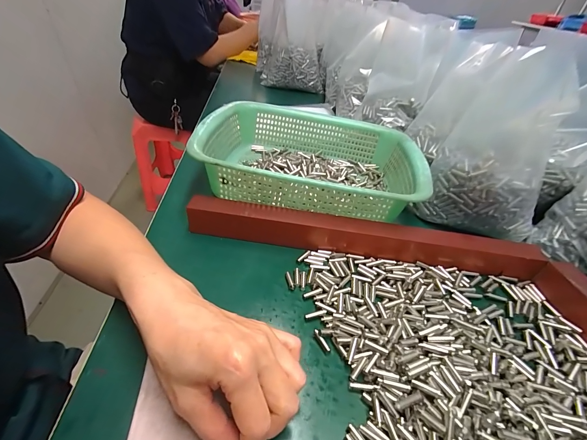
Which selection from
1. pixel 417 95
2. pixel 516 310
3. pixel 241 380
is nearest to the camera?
pixel 241 380

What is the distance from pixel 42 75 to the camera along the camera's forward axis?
118.5 centimetres

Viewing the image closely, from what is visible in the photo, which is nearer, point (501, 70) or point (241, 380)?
point (241, 380)

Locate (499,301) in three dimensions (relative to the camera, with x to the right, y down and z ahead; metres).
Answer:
(0.216, 0.086, 0.301)

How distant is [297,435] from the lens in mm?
198

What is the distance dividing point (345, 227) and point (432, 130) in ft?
0.855

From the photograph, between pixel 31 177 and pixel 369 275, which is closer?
pixel 31 177

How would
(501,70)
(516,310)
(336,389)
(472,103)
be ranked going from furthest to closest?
1. (472,103)
2. (501,70)
3. (516,310)
4. (336,389)

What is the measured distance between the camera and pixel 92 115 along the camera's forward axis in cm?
127.2

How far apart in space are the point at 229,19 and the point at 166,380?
1460 mm

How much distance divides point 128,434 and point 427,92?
58.3 cm

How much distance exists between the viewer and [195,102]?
111.2cm

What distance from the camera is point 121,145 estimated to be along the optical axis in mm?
1324

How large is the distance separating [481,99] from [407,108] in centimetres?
13.8

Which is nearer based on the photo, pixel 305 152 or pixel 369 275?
pixel 369 275

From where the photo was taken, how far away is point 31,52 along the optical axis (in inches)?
44.81

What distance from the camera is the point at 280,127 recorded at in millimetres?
488

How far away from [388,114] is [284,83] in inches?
15.95

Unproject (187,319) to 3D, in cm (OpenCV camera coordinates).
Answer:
(-6.9, 6.4, 18.4)

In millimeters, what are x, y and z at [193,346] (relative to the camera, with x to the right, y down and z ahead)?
(-59, 76, 170)

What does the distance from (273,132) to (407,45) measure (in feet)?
1.071

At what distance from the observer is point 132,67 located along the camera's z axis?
41.73 inches

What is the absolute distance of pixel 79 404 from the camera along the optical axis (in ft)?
0.645
